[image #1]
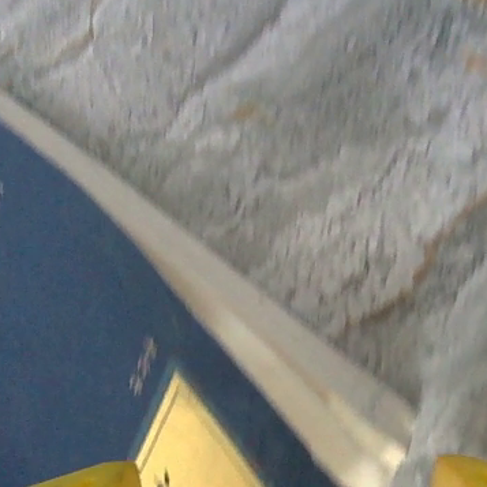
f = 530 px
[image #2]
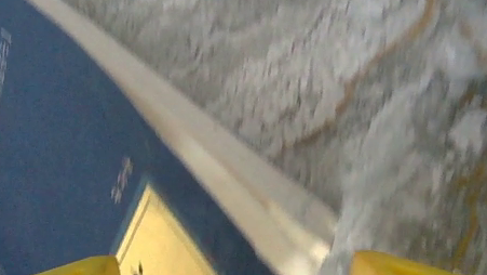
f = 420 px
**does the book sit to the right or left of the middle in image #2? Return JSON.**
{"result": "left"}

